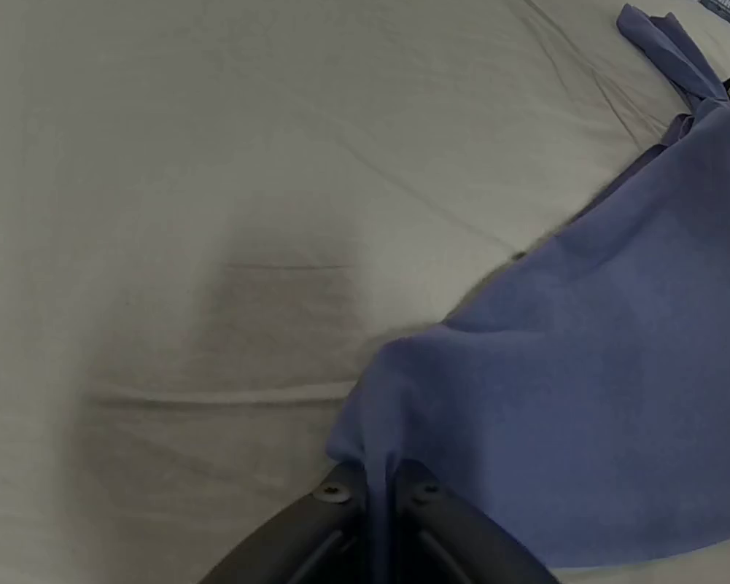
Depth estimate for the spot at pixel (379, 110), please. 19.0 cm
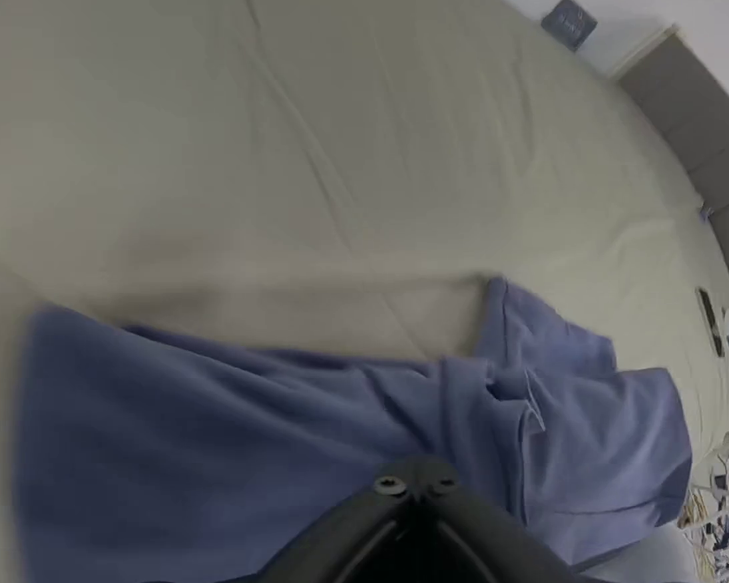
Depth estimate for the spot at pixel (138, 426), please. 15.2 cm
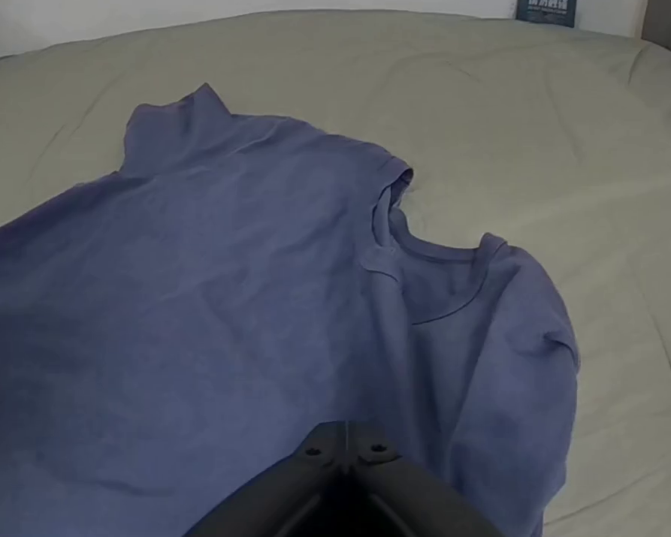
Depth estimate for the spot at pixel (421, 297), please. 27.4 cm
